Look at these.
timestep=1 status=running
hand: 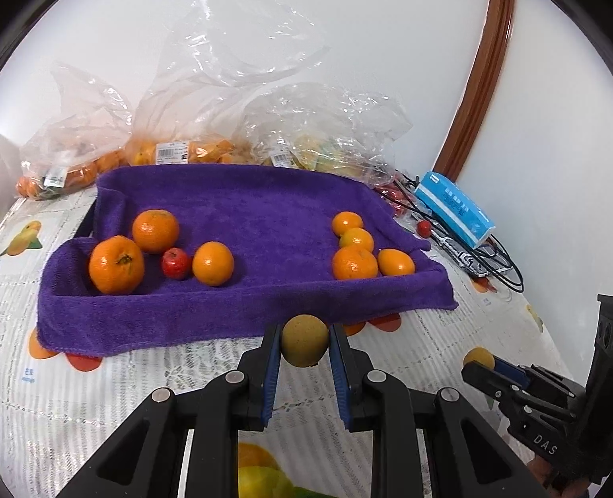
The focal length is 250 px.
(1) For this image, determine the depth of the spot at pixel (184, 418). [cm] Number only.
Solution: 5.8
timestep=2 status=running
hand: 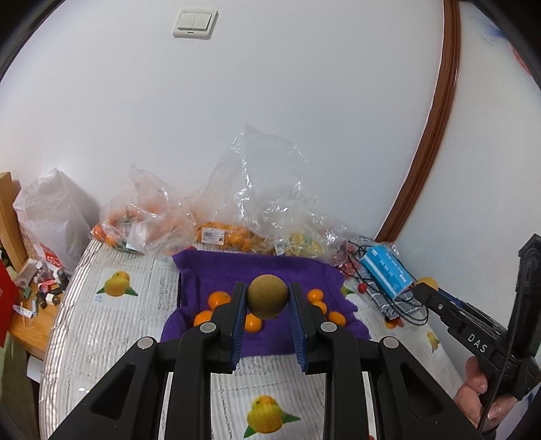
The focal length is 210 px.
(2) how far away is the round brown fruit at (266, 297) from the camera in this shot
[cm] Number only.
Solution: 10.9
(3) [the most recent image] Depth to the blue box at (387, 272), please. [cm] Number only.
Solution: 48.7
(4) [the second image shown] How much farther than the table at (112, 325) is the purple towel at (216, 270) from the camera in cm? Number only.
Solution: 16.8
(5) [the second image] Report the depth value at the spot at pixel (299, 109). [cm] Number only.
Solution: 45.0
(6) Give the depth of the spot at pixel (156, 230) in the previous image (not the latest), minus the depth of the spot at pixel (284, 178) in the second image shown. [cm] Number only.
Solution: -23.1
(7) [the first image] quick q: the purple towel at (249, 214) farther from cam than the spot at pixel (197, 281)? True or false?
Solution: True.
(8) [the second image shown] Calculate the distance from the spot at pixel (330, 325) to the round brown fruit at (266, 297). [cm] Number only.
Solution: 4.1
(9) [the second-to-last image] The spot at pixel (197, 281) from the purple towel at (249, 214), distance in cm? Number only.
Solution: 11.0
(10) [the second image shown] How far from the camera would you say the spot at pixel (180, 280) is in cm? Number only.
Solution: 34.1
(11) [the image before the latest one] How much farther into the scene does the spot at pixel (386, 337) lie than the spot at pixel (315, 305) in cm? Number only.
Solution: 2.5
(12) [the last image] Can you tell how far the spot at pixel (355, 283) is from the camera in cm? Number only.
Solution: 50.9
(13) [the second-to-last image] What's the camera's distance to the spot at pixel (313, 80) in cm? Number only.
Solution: 39.1
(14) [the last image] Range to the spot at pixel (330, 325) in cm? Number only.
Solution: 7.8
